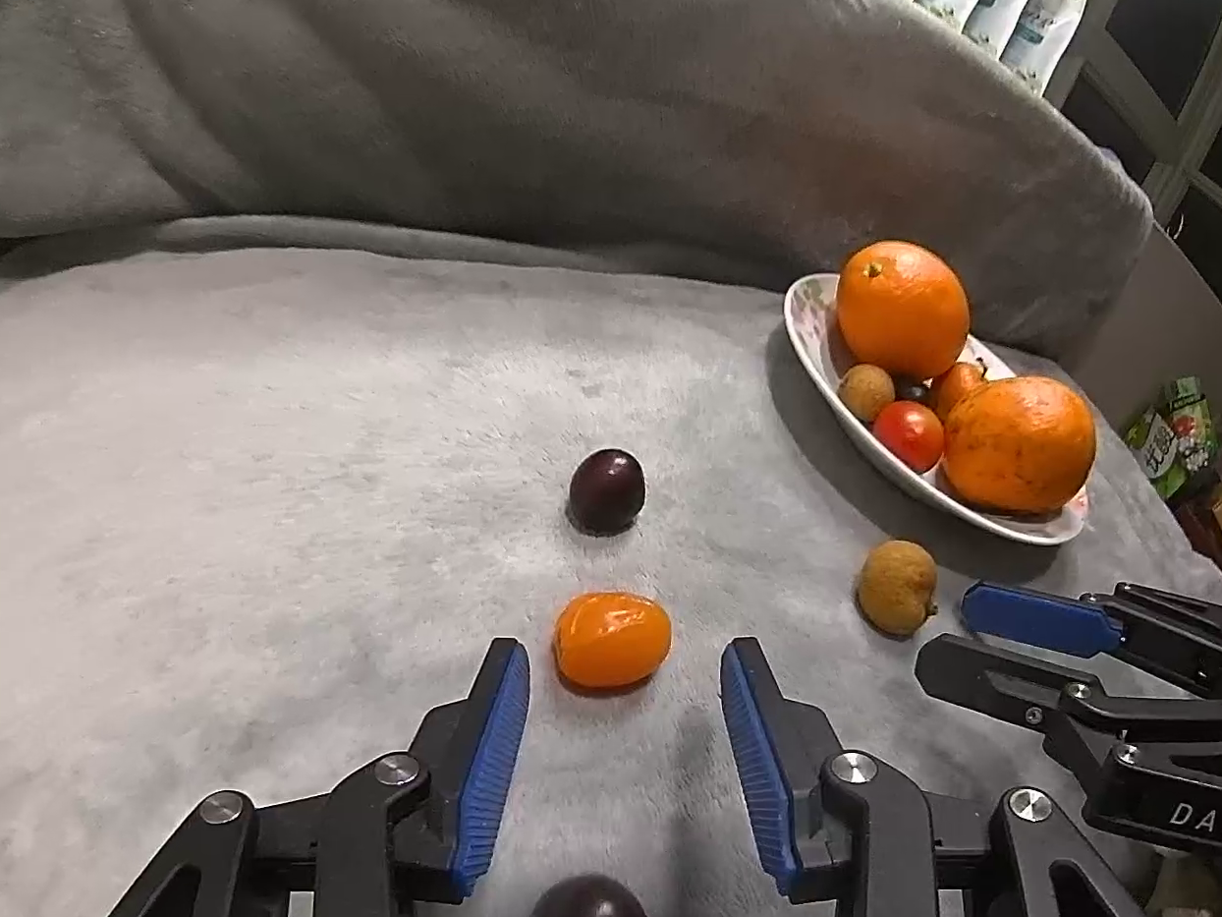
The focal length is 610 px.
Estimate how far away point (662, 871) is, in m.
0.116
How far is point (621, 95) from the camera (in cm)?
21.2
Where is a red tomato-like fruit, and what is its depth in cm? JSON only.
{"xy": [908, 429], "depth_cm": 22.1}
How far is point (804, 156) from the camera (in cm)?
25.3
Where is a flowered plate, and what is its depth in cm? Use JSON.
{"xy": [809, 305], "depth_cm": 26.8}
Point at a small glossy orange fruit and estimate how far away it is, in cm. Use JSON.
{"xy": [613, 637], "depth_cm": 13.7}
